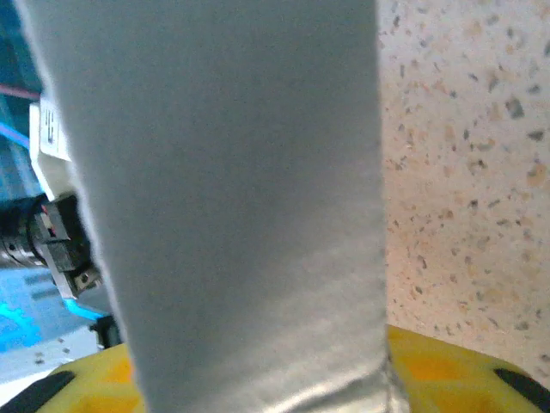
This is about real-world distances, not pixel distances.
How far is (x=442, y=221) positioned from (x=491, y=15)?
5.3 centimetres

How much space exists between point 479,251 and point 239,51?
8.2 cm

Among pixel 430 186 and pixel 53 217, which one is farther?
pixel 53 217

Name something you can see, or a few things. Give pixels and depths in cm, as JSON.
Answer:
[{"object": "box", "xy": [241, 206], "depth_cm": 4.9}]

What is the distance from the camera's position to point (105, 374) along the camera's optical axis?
0.206 ft

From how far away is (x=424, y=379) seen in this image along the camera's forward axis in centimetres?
6.1

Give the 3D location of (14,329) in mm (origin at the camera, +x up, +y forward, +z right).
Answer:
(-231, 643, -506)

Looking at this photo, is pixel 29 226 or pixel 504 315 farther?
pixel 29 226

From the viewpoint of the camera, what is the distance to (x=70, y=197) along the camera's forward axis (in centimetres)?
21.1

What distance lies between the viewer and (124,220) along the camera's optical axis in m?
0.045

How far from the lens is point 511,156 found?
0.078 meters

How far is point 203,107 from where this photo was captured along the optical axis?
44 mm

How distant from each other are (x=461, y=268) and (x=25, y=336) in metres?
0.817

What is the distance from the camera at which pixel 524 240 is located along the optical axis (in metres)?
0.079

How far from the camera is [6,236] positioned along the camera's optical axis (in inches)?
9.64

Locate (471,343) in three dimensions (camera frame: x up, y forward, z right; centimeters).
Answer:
(-3.9, 9.8, 5.7)

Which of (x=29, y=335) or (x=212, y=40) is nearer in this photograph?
(x=212, y=40)

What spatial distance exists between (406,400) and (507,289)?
0.050 m
